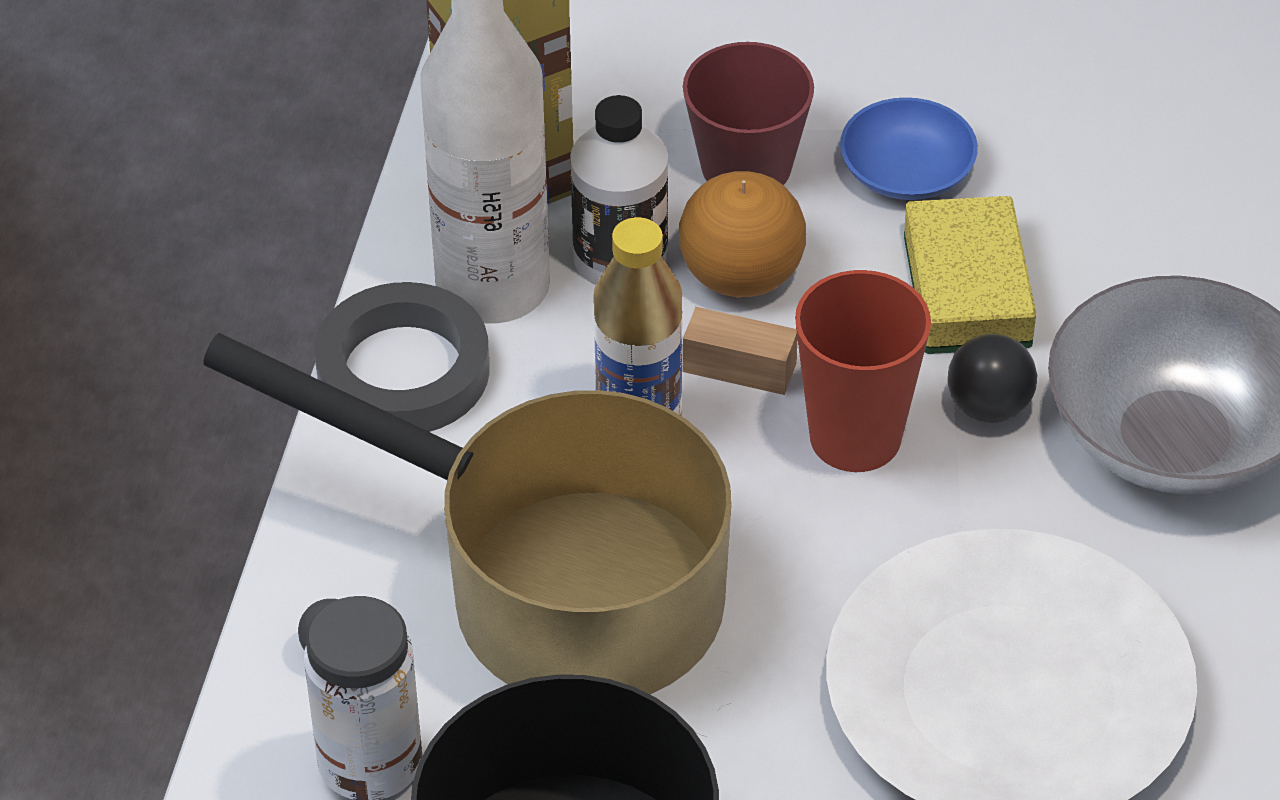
**Question:** Camera-to-bowl at (1172, 383) range? Answer in a sentence.
**Answer:** I'd estimate 2.21 m.

**Question:** what's the real distance the ball at (992, 378) to the block at (740, 350)
Answer in a sentence.
**Answer:** That's roughly 0.16 m.

**Question:** Could you estimate how far the ball at (992, 378) is from the camera? Tell me briefly.
**Answer:** Somewhere near 2.15 m.

